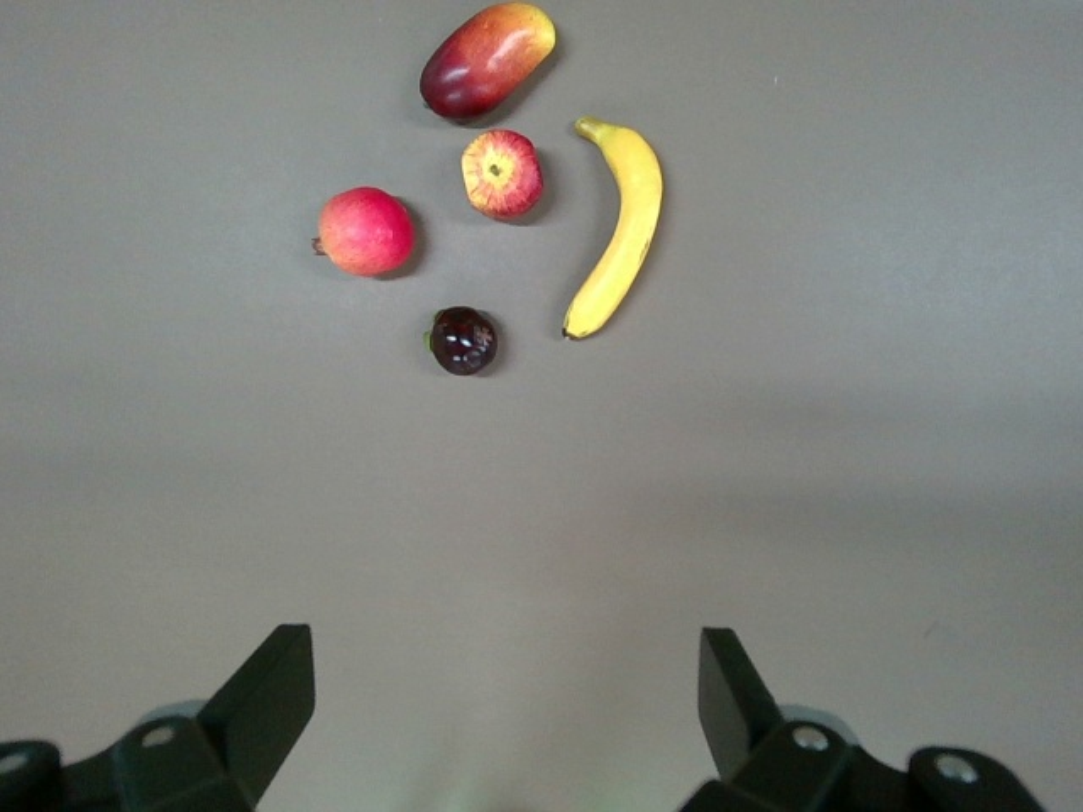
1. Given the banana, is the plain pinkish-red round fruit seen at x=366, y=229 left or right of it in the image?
left
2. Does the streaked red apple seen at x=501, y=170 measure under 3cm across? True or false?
false
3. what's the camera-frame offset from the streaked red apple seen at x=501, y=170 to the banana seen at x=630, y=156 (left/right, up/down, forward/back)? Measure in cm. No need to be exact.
right by 11cm / up by 2cm / forward by 2cm
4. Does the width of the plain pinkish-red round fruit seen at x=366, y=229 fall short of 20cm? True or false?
true
